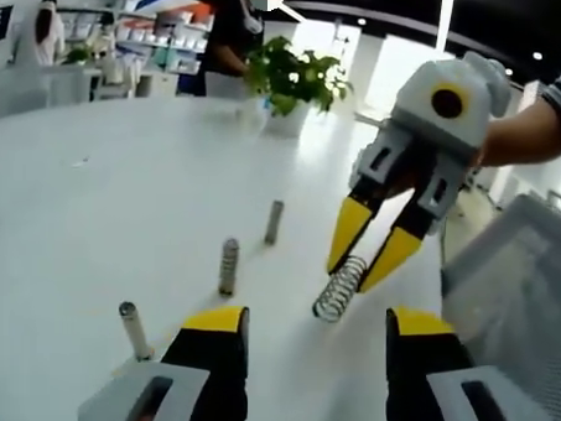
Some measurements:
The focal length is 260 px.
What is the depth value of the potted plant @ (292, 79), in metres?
approximately 0.777 meters

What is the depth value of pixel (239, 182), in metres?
approximately 0.450 meters

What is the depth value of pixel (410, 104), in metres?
approximately 0.164 meters

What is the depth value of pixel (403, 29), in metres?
approximately 3.549 meters

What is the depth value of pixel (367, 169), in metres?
approximately 0.174 meters

